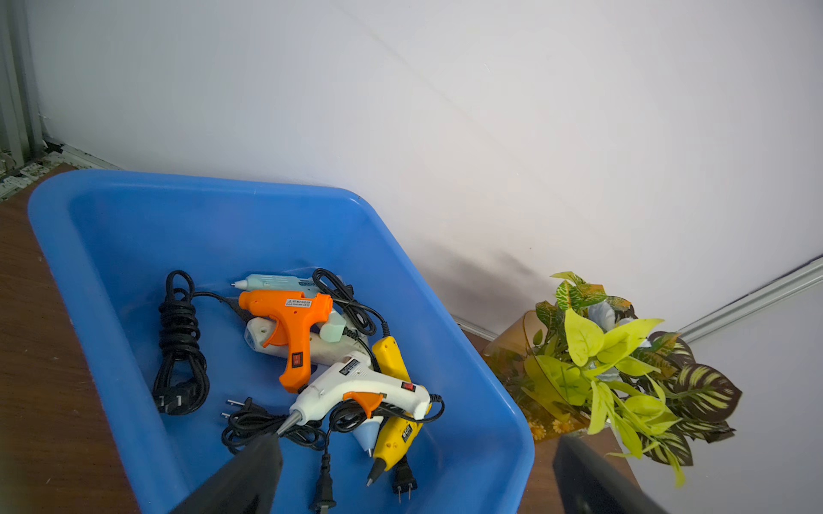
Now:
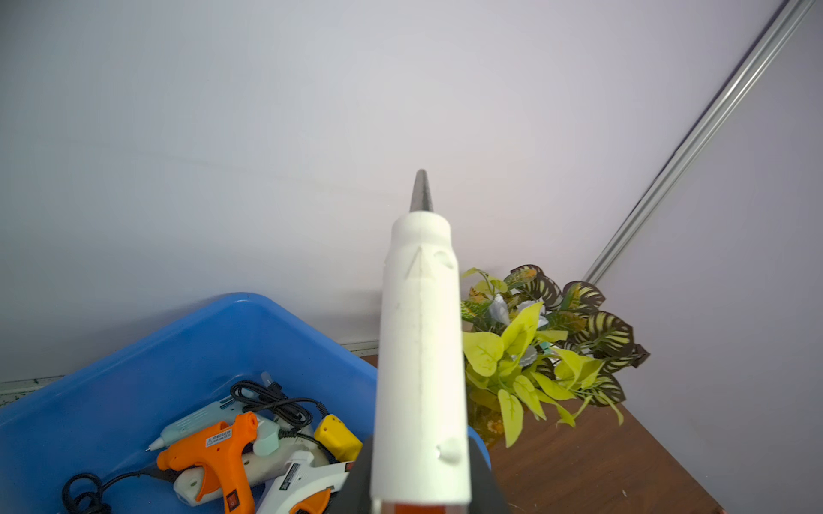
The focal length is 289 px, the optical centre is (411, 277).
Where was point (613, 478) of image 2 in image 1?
out of view
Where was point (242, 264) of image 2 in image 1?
[366, 168]
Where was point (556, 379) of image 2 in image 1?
[627, 410]
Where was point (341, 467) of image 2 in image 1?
[397, 382]
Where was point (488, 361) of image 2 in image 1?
[583, 351]
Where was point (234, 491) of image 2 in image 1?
[300, 353]
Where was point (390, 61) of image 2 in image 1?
[599, 27]
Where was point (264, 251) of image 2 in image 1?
[390, 165]
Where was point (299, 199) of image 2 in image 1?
[445, 129]
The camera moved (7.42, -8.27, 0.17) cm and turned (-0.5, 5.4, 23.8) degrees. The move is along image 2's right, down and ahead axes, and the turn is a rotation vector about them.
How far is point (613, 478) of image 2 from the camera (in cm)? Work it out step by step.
In image 1: out of view, so can't triangulate
Depth: about 51.2 cm
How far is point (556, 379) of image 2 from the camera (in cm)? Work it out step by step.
In image 1: (627, 410)
Lens distortion: small, but non-square pixels can throw off triangulation
Depth: about 34.3 cm
